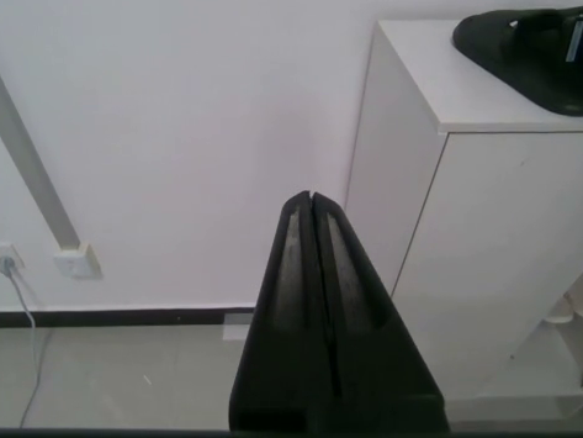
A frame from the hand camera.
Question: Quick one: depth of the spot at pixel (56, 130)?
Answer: 68.5 centimeters

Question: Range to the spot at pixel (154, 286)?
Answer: 97.9 centimeters

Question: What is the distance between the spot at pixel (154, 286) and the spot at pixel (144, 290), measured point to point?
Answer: 2.9 centimeters

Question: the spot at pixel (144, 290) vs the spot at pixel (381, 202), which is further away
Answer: the spot at pixel (144, 290)

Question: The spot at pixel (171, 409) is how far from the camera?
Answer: 94.4 centimeters

